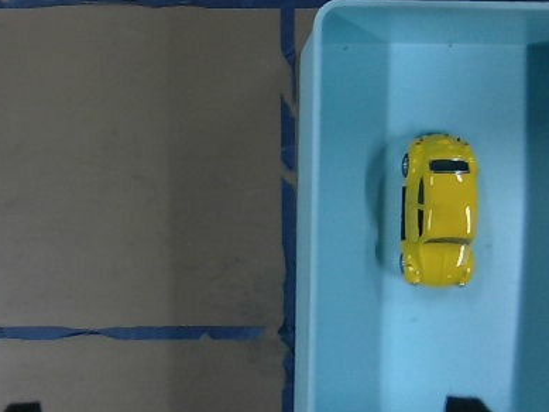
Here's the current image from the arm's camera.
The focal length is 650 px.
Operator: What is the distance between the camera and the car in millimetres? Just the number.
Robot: 432
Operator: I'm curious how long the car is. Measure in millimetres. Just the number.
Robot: 104
